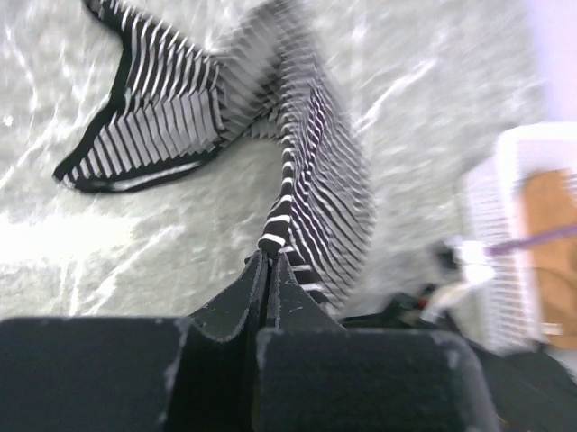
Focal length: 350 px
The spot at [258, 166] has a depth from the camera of 41 cm.
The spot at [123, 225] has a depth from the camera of 35 cm.
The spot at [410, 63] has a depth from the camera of 51 cm.
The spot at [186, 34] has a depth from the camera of 40 cm.
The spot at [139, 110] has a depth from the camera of 37 cm.
